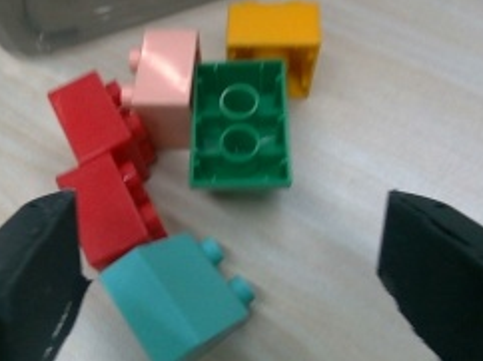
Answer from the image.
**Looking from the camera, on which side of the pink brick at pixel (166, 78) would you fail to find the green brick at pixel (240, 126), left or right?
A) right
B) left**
B)

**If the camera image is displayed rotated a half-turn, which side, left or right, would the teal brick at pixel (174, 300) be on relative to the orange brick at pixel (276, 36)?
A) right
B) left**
A)

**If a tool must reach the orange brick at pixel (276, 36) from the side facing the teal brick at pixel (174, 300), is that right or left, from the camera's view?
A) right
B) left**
B)

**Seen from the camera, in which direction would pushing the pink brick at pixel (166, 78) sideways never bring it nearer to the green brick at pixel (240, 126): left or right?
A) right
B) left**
B)

